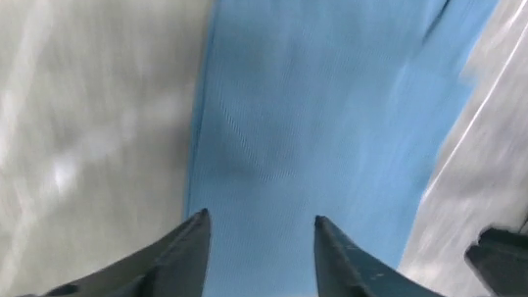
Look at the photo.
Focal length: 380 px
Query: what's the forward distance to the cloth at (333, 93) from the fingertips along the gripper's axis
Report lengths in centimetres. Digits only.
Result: 11.3
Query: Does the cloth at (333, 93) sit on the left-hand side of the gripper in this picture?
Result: No
